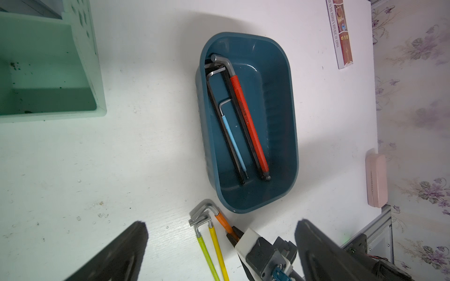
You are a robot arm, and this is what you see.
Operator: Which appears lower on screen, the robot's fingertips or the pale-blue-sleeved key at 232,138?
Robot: The robot's fingertips are lower in the picture.
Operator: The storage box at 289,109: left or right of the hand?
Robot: Should be right.
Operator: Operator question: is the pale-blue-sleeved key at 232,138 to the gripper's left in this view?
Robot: No
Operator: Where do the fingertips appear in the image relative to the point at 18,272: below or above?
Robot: The fingertips appear above the point at 18,272 in the image.
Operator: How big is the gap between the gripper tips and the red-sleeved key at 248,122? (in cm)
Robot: Around 22.0 cm to the red-sleeved key at 248,122.
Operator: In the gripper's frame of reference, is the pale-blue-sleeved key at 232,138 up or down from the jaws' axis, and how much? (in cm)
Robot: It's 4.4 cm down in the gripper's frame.
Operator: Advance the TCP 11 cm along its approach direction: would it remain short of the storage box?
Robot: Yes
